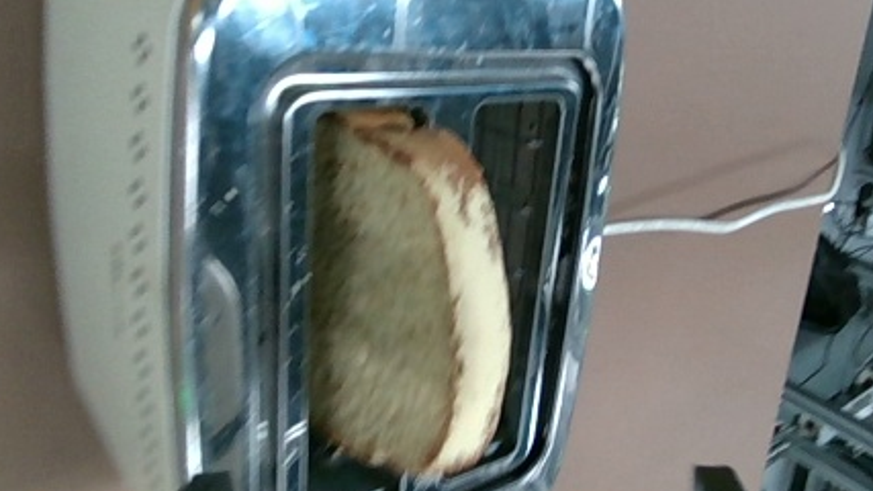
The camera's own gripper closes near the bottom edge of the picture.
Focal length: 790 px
the bread offset left or right of the jaws: 0.018 m left.
lateral correction for the toaster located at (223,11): Left.
wrist cam up-down from the tool axis to the toaster: 0.100 m up.
the bread above/below tool axis (wrist cam): 0.015 m up.
TCP to the toaster along tool axis: 0.030 m.
